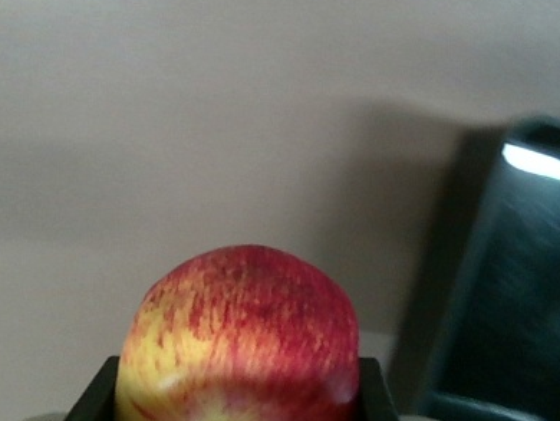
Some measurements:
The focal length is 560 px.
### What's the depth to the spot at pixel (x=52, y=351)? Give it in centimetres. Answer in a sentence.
The distance from the camera to the spot at pixel (x=52, y=351) is 43 centimetres.

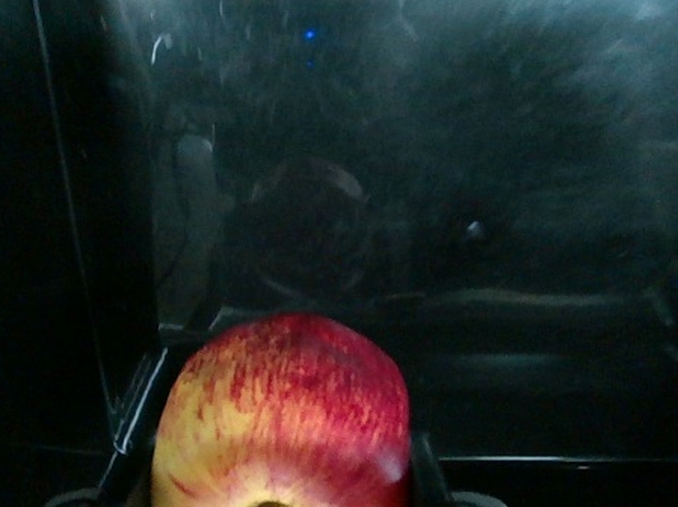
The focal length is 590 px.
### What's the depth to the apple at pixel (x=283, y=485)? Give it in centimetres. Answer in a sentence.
The distance from the camera to the apple at pixel (x=283, y=485) is 12 centimetres.

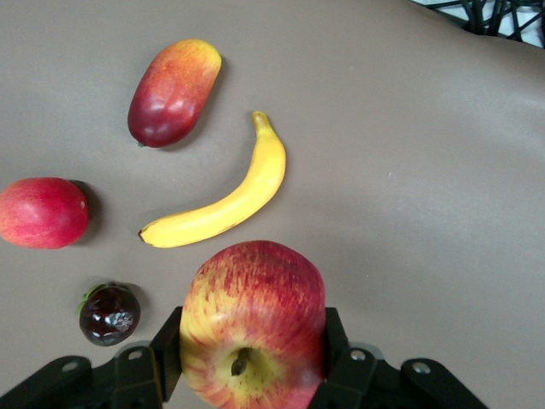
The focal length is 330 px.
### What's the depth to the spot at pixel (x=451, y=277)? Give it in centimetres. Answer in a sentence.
The distance from the camera to the spot at pixel (x=451, y=277) is 40 centimetres.

